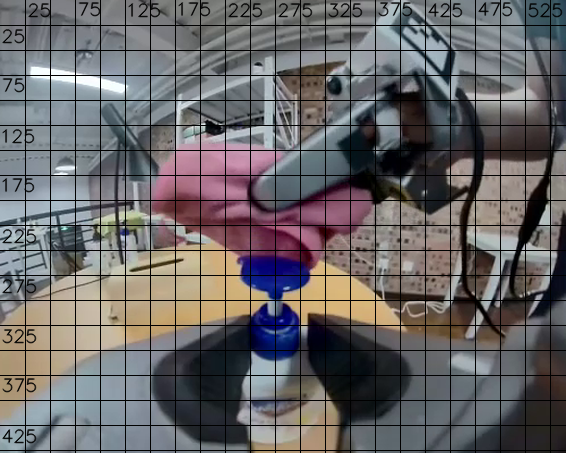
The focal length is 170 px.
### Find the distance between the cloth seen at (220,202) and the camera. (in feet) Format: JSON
{"estimate_ft": 0.3}

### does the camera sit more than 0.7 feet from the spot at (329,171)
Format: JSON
{"estimate": false}

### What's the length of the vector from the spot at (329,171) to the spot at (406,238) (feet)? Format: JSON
{"estimate_ft": 5.3}

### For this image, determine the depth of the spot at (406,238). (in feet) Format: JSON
{"estimate_ft": 4.3}

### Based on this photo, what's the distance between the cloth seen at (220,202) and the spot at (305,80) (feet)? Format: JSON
{"estimate_ft": 6.1}

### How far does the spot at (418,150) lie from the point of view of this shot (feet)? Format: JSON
{"estimate_ft": 0.4}

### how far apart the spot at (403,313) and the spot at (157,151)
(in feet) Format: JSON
{"estimate_ft": 12.2}

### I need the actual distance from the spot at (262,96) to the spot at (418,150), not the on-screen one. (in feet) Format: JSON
{"estimate_ft": 5.1}

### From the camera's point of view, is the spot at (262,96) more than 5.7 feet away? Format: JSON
{"estimate": false}

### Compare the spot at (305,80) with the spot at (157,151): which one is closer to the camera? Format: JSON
{"estimate": "spot at (305,80)"}

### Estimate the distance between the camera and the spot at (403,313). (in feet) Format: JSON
{"estimate_ft": 4.0}

